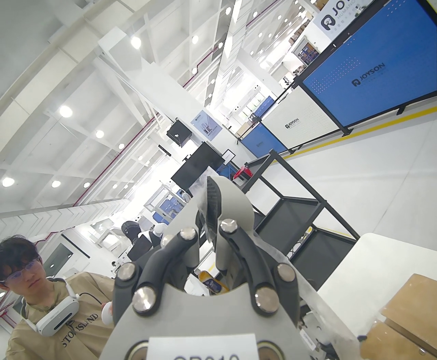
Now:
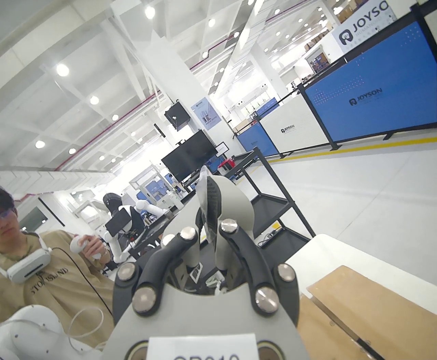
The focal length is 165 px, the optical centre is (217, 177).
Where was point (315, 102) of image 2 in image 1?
[315, 92]
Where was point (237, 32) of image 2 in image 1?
[221, 43]
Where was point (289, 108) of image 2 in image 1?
[289, 103]
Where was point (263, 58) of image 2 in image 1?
[250, 61]
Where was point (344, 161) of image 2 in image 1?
[360, 145]
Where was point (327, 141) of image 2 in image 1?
[336, 127]
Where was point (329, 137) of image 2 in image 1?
[338, 123]
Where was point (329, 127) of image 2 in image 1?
[335, 113]
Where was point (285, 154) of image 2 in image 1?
[294, 149]
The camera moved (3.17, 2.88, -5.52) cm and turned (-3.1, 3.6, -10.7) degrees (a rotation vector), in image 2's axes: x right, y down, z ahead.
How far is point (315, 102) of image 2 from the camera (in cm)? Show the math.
In image 1: (315, 92)
Lens distortion: small
With the camera's turn undone = (315, 92) rotated by (3.1, -3.6, 10.7) degrees = (318, 103)
Disparity in x = 318 - 315 = 3 px, too small to triangulate
Depth ~ 230.5 cm
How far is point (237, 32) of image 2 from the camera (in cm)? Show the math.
In image 1: (221, 43)
Lens distortion: too large to triangulate
Depth ~ 438.3 cm
